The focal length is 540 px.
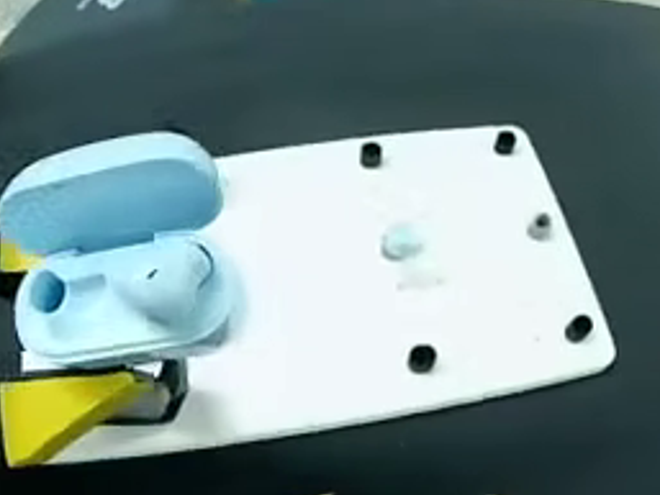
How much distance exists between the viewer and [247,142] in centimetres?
32.5

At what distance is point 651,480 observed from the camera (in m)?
0.210

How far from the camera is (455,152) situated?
306 mm

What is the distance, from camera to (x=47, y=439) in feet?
0.344

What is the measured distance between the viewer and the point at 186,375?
22.6 cm

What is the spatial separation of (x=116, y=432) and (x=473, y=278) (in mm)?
189

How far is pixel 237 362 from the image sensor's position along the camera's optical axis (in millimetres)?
244

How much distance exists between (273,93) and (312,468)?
9.27 inches

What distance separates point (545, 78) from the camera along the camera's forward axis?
357mm

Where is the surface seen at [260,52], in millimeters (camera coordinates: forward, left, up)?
(373, 53, 141)

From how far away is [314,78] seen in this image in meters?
0.355

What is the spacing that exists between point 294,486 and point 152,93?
27.3cm

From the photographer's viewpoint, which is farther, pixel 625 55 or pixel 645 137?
pixel 625 55

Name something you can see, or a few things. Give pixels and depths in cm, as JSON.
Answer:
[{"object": "white board", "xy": [430, 311], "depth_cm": 25.4}]

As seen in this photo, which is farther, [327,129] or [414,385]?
[327,129]

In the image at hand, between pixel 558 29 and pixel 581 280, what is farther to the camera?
pixel 558 29

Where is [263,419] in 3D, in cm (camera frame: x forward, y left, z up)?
(23.1, 3.1, -7.5)

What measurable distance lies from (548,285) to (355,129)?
5.87 inches
